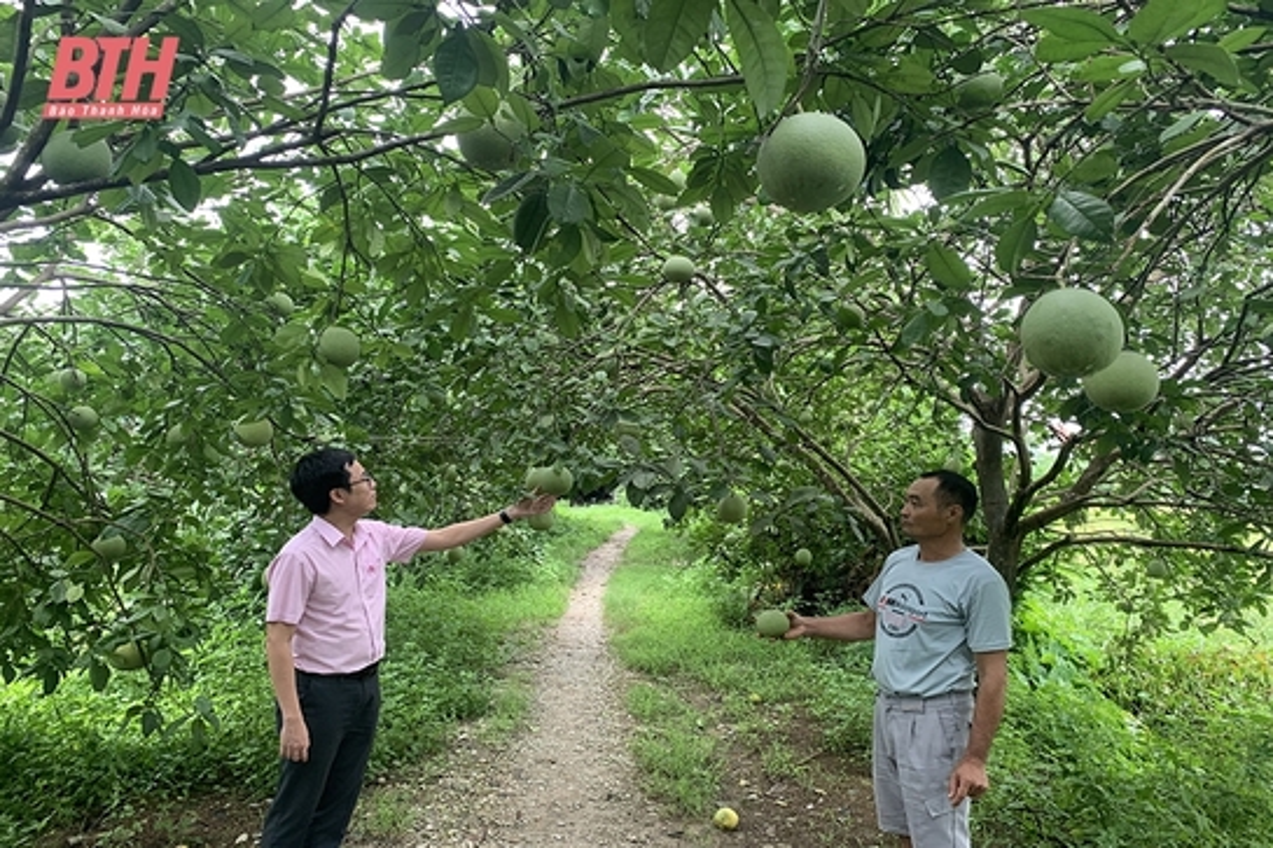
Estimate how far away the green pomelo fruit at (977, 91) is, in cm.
163.3
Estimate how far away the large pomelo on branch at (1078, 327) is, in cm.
123.1
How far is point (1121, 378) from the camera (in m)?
1.518
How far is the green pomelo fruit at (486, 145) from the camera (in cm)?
154.9
